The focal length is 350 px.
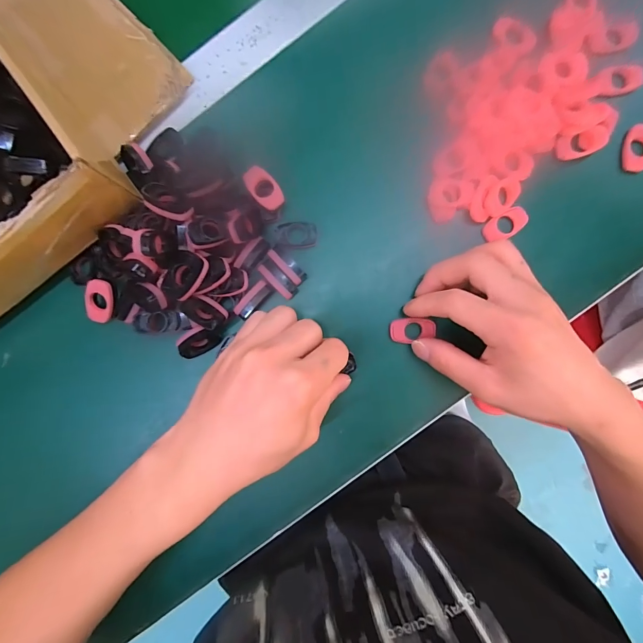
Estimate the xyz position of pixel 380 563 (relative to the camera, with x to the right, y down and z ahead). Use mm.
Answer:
(47, 190, 279)

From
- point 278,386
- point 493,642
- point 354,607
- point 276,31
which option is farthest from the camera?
point 276,31

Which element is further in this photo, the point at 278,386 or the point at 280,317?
the point at 280,317

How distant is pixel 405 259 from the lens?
26.9cm

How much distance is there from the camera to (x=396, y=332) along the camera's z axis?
0.27 m

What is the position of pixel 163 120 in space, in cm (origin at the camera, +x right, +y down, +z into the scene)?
(-12.0, -15.3, 26.9)

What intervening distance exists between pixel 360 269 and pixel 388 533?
212mm

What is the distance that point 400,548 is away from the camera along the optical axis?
27.4 cm

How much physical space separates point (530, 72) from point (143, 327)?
1.103 ft

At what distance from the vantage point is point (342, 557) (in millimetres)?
296

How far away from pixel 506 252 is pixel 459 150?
3.52 inches

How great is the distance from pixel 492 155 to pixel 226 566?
0.37 metres

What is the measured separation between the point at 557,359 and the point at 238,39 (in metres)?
0.32

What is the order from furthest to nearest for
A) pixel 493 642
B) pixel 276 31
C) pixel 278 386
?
1. pixel 276 31
2. pixel 493 642
3. pixel 278 386

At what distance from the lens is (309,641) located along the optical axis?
0.800 feet

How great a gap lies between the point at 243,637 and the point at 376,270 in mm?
284

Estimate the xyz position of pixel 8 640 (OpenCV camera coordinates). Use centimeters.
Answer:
(-16.9, 17.3, 19.2)

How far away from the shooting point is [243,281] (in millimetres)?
245

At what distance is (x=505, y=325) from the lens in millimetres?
202

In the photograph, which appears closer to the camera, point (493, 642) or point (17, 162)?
point (493, 642)

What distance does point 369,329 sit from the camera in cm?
27.1

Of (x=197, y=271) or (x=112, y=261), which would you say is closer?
(x=197, y=271)

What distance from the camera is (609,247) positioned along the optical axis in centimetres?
27.0
